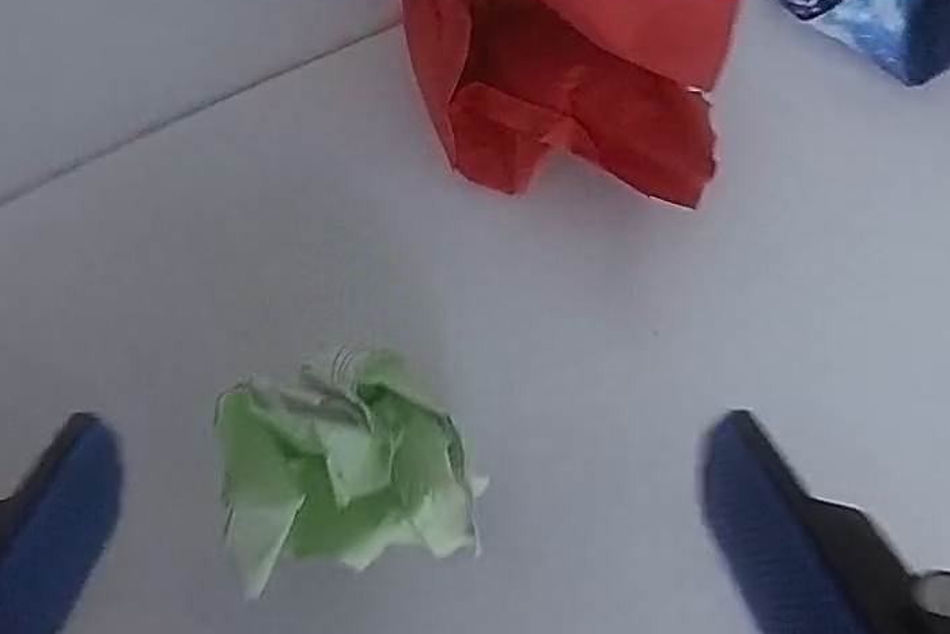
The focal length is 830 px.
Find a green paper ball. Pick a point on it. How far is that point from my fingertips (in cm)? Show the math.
Where the fingertips would meet: pixel (415, 435), depth ≈ 12.9 cm
Green paper ball: pixel (351, 478), depth ≈ 11.7 cm
Forward = object depth - fingertip depth = 11.7 - 12.9 = -1.2 cm
Right of the fingertips ≈ -1.0 cm
Down from the fingertips ≈ 0.3 cm
Distance = sqrt(forward^2 + right^2 + down^2) = sqrt((-1.2)^2 + (-1.0)^2 + 0.3^2) = 1.6 cm
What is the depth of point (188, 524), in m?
0.14
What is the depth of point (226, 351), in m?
0.15
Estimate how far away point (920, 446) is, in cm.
12.9
